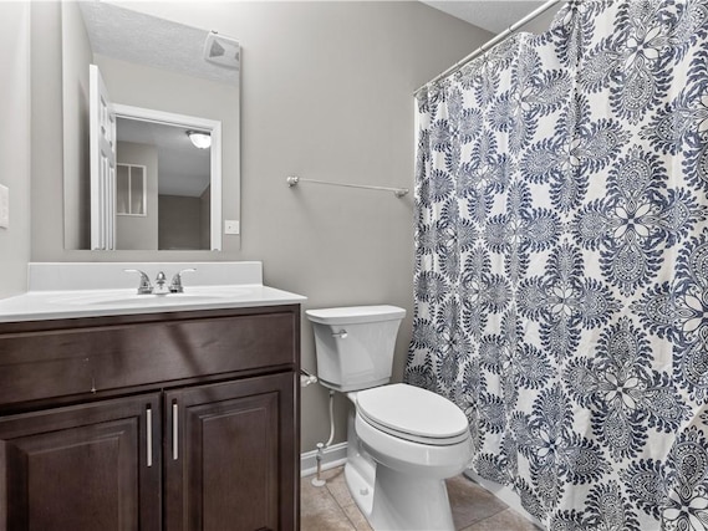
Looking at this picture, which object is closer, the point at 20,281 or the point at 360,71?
the point at 20,281

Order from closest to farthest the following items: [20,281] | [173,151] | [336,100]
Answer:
[20,281] → [173,151] → [336,100]

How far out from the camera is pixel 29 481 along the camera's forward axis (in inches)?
34.3

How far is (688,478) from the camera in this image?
102 centimetres

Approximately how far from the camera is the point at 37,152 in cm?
131

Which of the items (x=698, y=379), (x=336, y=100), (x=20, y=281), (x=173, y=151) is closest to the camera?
(x=698, y=379)

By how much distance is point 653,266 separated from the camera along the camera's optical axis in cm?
110

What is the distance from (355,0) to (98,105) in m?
1.31

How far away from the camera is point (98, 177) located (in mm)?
1428

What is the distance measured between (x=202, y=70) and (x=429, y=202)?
1233mm

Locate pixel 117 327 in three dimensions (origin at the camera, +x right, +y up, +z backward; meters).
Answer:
(-0.62, -0.16, -0.97)

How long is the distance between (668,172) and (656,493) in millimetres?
932

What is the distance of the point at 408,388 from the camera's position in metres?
1.58

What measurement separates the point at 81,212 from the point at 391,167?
4.69 ft

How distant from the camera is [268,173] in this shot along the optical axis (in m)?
1.70

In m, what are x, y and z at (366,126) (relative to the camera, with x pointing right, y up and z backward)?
(0.06, 0.73, -1.96)

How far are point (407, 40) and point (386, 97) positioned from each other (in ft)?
1.20

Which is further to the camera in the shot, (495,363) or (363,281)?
(363,281)

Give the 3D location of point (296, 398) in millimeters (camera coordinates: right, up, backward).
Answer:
(-188, -437, -1222)

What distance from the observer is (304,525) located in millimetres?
1457

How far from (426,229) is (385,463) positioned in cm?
118

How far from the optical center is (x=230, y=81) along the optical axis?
161cm

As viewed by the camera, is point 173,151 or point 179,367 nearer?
point 179,367
